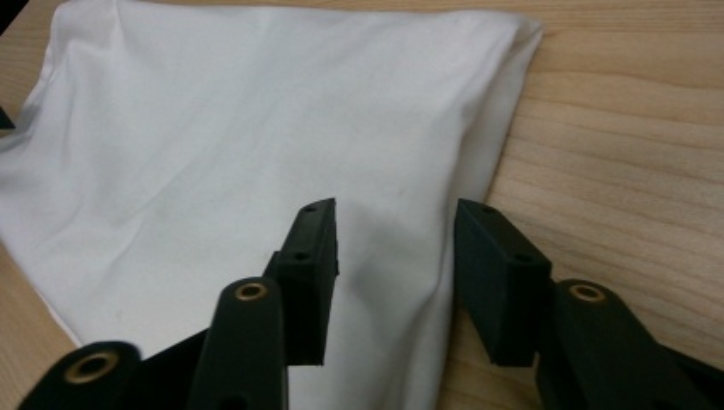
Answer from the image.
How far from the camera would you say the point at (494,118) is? 12.3 cm
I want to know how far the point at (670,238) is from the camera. 9.1 cm
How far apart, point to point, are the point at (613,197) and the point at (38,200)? 28.3 cm
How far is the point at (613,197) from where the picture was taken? 10.0 cm
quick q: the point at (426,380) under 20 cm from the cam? Yes
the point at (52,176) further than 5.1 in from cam Yes
